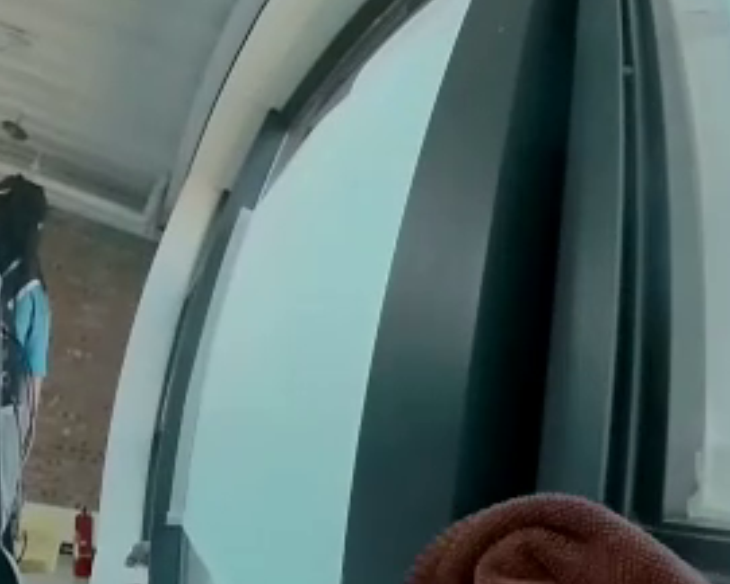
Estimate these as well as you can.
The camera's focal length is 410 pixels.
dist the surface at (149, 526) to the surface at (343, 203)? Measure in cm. Estimated: 154.0 cm.
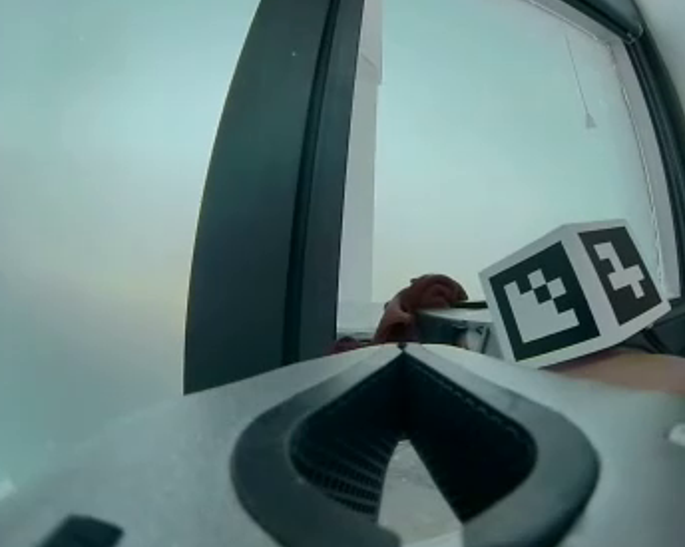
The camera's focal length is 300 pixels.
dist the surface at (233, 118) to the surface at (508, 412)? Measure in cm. Estimated: 27.3 cm.
